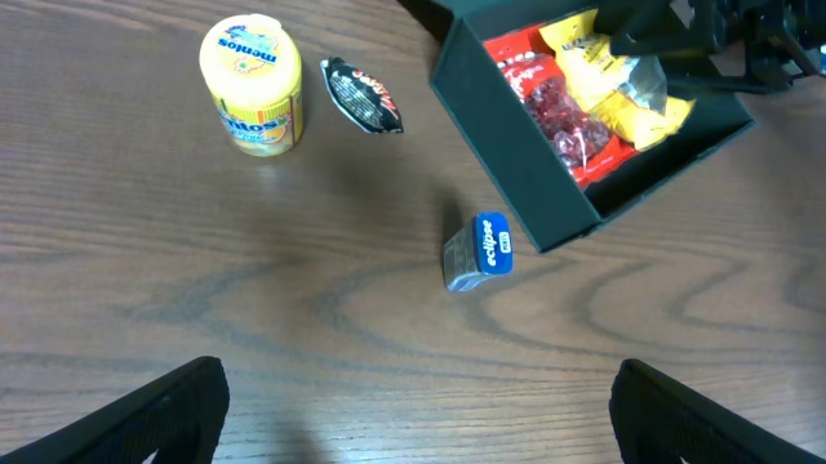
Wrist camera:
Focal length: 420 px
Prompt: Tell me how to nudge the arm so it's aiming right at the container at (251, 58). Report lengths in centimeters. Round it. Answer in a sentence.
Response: Jog 9 centimeters to the left and 6 centimeters up.

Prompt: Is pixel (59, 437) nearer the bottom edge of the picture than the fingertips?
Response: Yes.

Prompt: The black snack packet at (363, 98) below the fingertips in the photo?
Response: No.

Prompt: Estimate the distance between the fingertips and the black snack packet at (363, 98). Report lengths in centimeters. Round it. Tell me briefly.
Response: About 28 centimeters.

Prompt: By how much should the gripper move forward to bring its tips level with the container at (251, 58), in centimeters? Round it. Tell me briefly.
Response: Around 19 centimeters to go.

